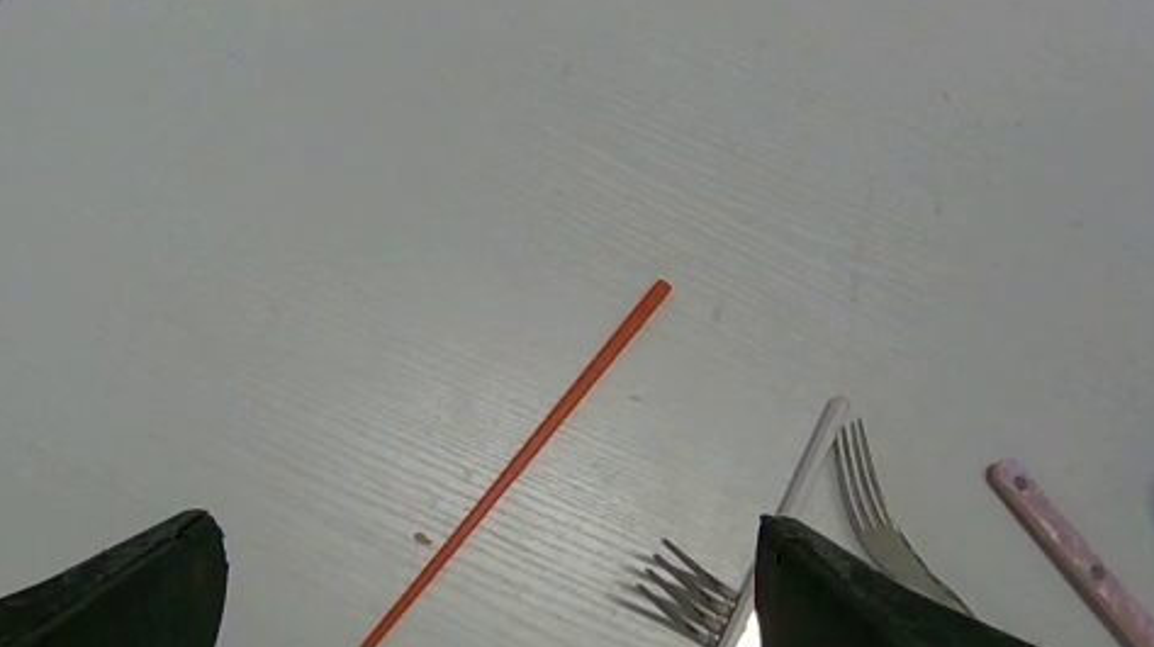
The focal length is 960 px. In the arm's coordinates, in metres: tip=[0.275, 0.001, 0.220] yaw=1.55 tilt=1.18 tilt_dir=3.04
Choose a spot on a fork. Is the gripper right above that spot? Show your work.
Fork: at (882, 538)
Spot straight below the gripper: (403, 635)
Gap right in the picture ≈ 0.189 m
Gap up in the picture ≈ 0.040 m
Picture right, in the arm's axes = (cos(yaw), sin(yaw)) = (cos(1.55), sin(1.55)) = (0.021, 1.000)
Picture up, in the arm's axes = (-sin(yaw), cos(yaw)) = (-1.000, 0.021)
Move = gap right × picture right + gap up × picture up = 0.189 × (0.021, 1.000) + 0.040 × (-1.000, 0.021) = (-0.036, 0.190) m
Target = tip + move = (0.275, 0.001) + (-0.036, 0.190) = (0.239, 0.191) m
Length of the move = √((-0.036)² + 0.190²) = 0.193 m
Lined up (within 0.02 m)? 0.193 ≥ 0.02, so no
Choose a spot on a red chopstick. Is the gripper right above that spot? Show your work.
Red chopstick: at (660, 290)
Spot straight below the gripper: (403, 635)
Gap right in the picture ≈ 0.099 m
Gap up in the picture ≈ 0.140 m
Picture right, in the arm's axes = (cos(yaw), sin(yaw)) = (cos(1.55), sin(1.55)) = (0.021, 1.000)
Picture up, in the arm's axes = (-sin(yaw), cos(yaw)) = (-1.000, 0.021)
Move = gap right × picture right + gap up × picture up = 0.099 × (0.021, 1.000) + 0.140 × (-1.000, 0.021) = (-0.138, 0.102) m
Target = tip + move = (0.275, 0.001) + (-0.138, 0.102) = (0.137, 0.103) m
Length of the move = √((-0.138)² + 0.102²) = 0.172 m
Lined up (within 0.02 m)? 0.172 ≥ 0.02, so no
